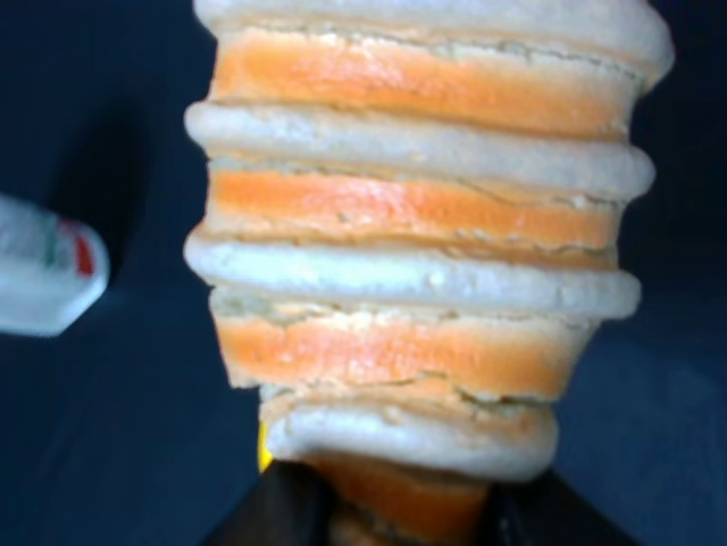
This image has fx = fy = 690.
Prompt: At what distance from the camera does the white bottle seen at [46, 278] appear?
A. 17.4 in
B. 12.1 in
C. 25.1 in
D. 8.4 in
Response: B

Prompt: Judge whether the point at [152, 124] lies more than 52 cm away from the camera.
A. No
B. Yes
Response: A

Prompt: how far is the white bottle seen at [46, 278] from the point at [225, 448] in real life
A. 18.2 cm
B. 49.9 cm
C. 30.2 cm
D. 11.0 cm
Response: D

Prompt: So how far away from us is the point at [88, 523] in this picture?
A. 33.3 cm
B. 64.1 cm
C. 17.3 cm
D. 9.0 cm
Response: A

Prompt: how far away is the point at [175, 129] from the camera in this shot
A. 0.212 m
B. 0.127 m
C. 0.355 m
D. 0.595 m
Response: C

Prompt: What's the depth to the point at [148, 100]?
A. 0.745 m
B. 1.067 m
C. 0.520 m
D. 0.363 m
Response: D

